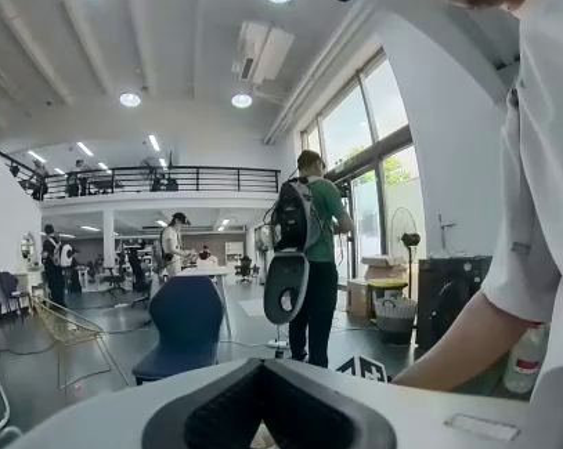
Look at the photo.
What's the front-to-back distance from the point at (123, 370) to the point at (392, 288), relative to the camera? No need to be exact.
4 feet
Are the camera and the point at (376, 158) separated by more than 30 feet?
No
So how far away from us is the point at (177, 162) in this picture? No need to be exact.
19 feet
